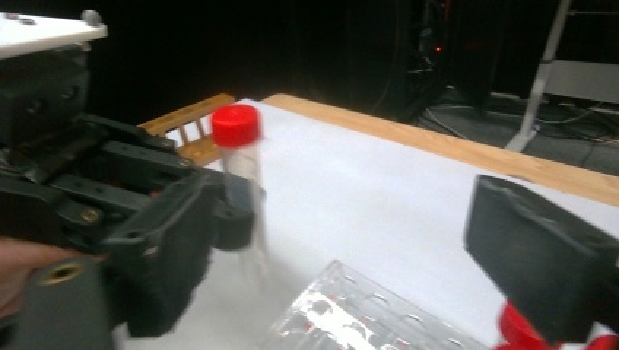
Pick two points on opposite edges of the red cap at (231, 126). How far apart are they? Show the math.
True size ≈ 1.9 cm
Edges: (212, 126), (259, 126)
Size in the image = 259 - 212 = 47 px
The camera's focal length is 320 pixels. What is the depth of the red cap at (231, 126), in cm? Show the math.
Depth = focal length × true size / size in the image = 320 × 1.9 / 47 = 12.9 cm
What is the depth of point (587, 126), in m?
1.59
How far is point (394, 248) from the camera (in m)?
0.32
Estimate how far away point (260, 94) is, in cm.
162.3
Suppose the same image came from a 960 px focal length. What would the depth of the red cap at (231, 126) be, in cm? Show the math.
Depth = focal length × true size / size in the image = 960 × 1.9 / 47 = 38.8 cm
